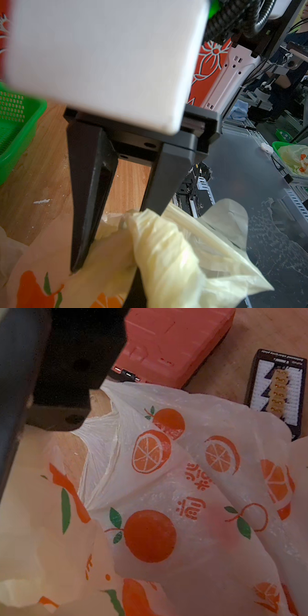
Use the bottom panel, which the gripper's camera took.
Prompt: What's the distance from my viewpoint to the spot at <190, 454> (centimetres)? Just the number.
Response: 42.2

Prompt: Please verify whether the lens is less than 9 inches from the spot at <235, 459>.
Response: no

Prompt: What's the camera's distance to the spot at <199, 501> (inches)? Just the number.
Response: 14.6

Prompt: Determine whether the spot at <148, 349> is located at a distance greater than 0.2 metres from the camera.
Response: yes

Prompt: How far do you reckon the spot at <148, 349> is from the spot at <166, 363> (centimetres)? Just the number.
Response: 3.4

